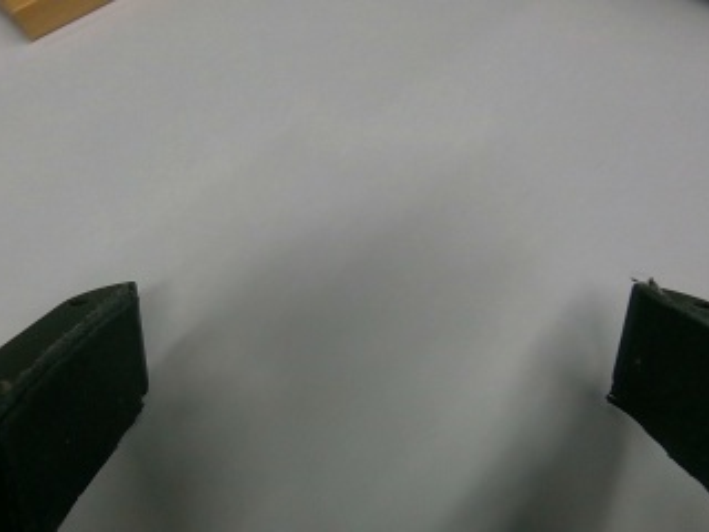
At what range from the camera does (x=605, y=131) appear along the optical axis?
0.145m

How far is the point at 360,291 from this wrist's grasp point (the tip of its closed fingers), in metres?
0.007

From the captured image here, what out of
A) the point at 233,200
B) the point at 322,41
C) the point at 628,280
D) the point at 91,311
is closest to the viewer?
the point at 91,311

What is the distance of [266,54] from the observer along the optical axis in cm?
15.0

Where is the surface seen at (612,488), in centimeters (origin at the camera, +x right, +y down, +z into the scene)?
(4.7, 4.1, 8.9)

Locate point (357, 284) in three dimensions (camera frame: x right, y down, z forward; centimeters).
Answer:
(0.1, 0.5, 12.0)

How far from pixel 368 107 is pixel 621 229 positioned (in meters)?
0.077

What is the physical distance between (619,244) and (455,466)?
0.064m

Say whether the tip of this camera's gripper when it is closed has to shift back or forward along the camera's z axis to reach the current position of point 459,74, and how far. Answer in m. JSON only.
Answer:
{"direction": "forward", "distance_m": 0.038}

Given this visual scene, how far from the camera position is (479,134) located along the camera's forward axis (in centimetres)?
14.2

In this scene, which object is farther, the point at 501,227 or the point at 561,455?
the point at 501,227

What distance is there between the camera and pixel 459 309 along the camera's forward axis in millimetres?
119

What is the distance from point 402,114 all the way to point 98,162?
8.8 cm

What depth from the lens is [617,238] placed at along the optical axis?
0.119 metres

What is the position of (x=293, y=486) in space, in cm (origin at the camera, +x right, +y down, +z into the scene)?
(-1.1, 4.1, 8.9)

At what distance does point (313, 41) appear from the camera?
154 millimetres

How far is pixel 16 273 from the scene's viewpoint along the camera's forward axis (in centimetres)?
9.9

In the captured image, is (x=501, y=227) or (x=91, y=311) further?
(x=501, y=227)

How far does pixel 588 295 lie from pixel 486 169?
4.8cm

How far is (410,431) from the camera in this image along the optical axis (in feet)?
0.350

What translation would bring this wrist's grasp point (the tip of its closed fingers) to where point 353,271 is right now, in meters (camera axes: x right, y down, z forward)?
(-0.006, -0.006, 0.008)

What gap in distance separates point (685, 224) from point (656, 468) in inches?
2.85

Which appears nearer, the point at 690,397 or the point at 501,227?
the point at 690,397

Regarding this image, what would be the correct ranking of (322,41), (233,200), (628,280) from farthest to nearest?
(322,41) → (233,200) → (628,280)

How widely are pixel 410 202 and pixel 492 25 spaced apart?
7.7 cm

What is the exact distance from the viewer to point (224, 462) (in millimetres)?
98

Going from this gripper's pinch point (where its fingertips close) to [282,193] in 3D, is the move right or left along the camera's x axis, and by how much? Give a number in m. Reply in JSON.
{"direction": "left", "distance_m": 0.025}
